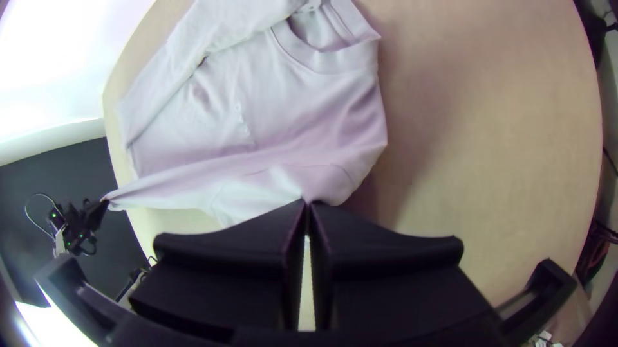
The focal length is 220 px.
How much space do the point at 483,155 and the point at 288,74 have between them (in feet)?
0.61

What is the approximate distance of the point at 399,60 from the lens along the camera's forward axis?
0.16 m

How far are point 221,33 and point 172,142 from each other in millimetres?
200

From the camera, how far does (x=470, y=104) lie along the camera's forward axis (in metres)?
0.14

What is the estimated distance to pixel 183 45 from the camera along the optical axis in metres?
0.24

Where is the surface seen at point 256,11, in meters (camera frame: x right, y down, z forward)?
(-0.051, -0.135, 0.187)

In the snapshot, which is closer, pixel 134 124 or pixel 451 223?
pixel 451 223

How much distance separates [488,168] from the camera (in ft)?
0.47

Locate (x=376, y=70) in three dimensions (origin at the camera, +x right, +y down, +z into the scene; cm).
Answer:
(5.5, -6.2, 16.5)

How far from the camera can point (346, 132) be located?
0.17 m

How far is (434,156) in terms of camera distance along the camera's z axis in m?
0.17

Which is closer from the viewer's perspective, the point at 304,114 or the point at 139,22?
the point at 304,114

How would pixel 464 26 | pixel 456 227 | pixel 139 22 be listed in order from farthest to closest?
1. pixel 139 22
2. pixel 456 227
3. pixel 464 26

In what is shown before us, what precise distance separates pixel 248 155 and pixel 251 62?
0.10 meters

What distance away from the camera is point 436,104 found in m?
0.16

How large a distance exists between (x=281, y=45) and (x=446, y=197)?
0.666ft

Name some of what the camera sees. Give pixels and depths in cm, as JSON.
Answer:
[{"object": "rounded collar", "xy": [325, 60], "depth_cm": 17.2}]

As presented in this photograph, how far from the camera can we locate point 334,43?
0.17m
